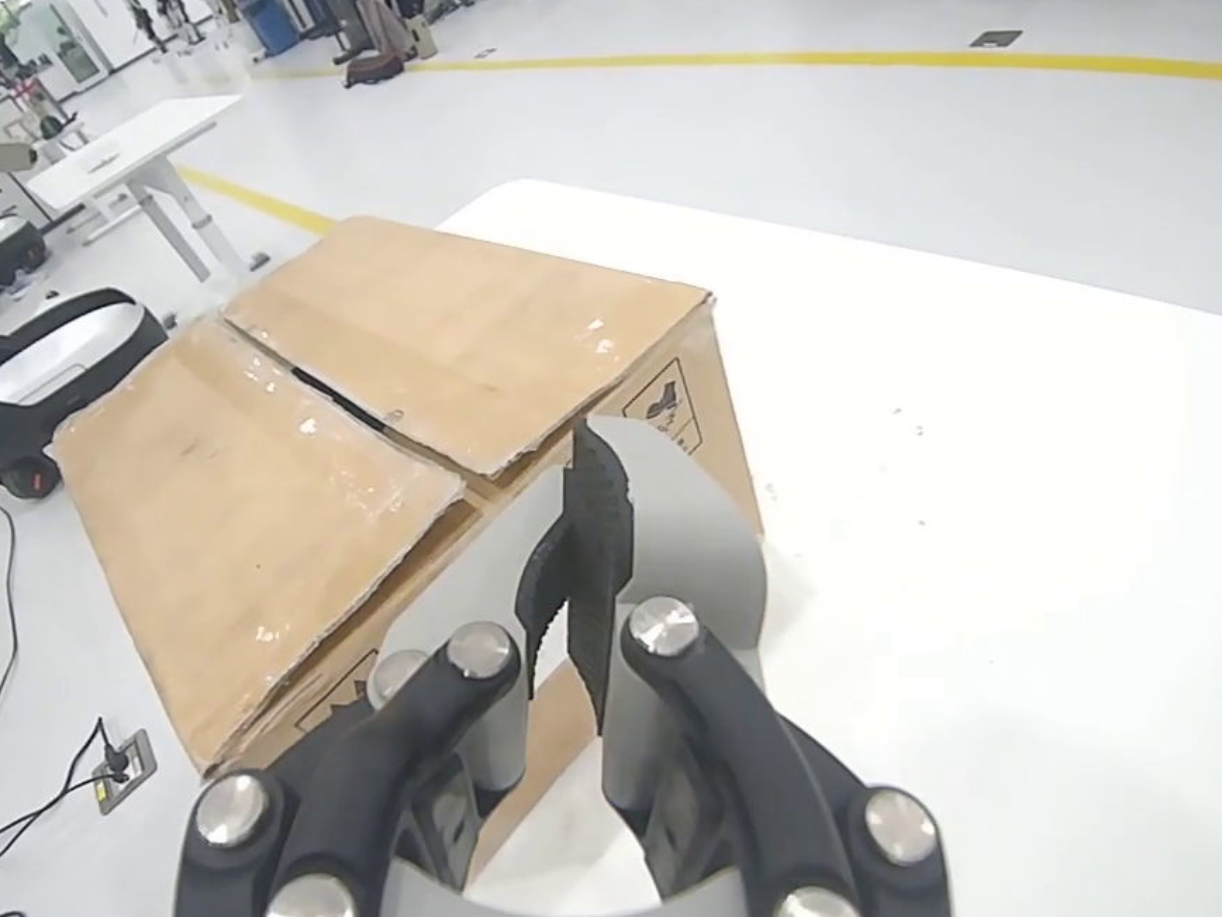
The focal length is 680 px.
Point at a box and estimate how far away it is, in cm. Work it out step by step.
Pixel: (271, 489)
Edges: (112, 587), (709, 295)
Span in the image = sqrt((709 - 112)^2 + (587 - 295)^2) = 665 px
Real span: about 26.2 cm
Distance from the camera = focal length * real span / span in the image = 680 * 26.2 / 665 = 26.8 cm
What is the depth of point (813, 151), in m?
1.86
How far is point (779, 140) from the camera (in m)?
1.96
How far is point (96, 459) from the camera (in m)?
0.34
